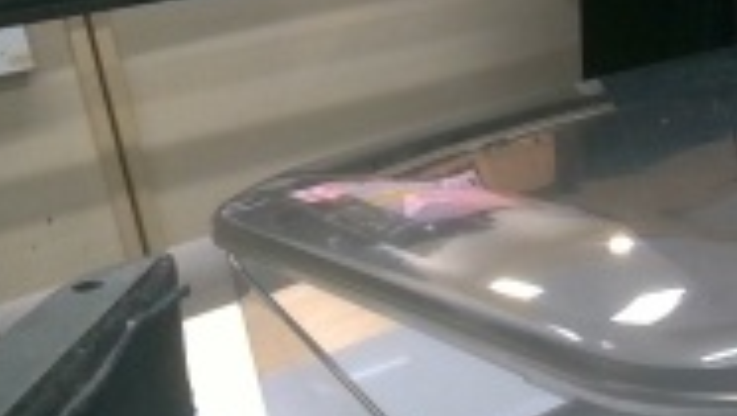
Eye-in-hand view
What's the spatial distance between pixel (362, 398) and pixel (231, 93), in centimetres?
about 137.7 cm

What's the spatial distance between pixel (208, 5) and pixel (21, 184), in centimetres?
about 39.4 cm

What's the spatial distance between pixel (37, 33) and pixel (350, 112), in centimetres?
about 54.1 cm

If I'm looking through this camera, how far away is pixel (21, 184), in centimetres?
about 132.6 cm

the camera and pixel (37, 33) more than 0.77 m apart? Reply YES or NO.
YES

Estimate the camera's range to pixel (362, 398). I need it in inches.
about 5.1 in

